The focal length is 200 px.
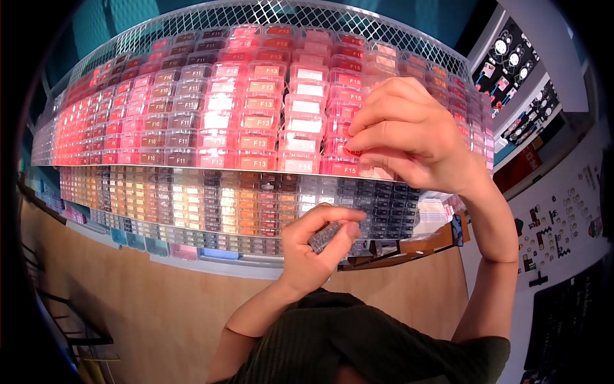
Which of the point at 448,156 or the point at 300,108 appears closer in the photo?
the point at 448,156

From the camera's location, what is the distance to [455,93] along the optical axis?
21.5cm

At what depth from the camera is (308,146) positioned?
0.189 meters

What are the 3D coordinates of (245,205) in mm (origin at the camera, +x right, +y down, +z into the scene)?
(-152, 31, 400)

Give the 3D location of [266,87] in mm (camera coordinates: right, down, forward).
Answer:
(-52, -106, 179)

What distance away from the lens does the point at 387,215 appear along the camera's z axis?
1.493 feet

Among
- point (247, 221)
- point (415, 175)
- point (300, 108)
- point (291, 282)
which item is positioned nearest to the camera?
point (415, 175)

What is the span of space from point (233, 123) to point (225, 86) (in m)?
0.046

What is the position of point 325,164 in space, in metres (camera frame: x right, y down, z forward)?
(0.008, -0.027, 0.201)

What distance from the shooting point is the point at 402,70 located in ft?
0.663

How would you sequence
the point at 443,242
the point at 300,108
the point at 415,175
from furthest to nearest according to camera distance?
the point at 443,242, the point at 300,108, the point at 415,175

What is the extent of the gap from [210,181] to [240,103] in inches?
10.54

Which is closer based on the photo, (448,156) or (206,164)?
(448,156)

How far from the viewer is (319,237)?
0.730ft

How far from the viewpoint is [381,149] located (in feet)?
0.581

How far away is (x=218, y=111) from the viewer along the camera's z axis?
0.174 meters

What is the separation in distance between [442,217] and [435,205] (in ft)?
0.172

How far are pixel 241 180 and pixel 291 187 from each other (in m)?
0.107

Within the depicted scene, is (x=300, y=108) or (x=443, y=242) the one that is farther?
(x=443, y=242)

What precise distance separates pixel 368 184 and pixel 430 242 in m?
0.512

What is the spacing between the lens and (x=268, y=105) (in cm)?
18.0

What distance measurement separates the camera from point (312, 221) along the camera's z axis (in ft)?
0.676

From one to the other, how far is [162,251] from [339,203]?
2.922ft
